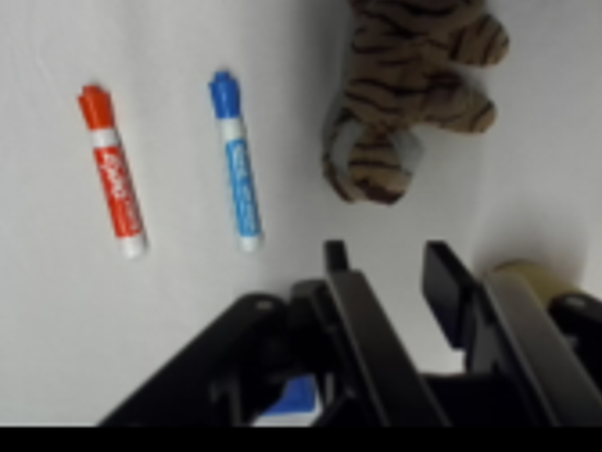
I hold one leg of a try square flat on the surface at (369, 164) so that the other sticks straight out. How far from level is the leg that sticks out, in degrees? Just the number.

84

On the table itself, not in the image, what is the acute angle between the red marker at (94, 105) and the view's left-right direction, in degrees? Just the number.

80

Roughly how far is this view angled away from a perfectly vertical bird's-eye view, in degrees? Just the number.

19

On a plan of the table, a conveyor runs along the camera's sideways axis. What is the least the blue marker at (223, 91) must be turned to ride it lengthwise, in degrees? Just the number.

81

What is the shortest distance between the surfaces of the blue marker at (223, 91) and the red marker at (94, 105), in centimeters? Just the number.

7.0

